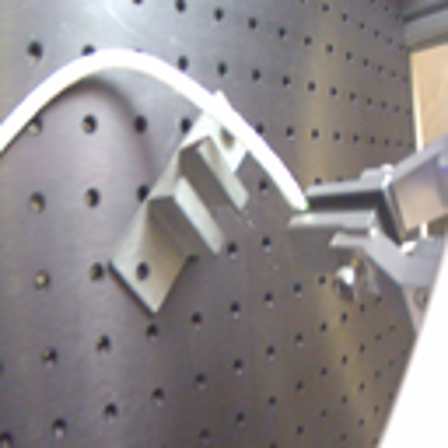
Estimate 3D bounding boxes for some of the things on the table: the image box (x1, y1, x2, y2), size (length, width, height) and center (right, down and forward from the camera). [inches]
1. gray metal bracket: [112, 116, 248, 312]; [3.1, 1.2, 1.1]; [-0.5, -0.3, 6.6] in

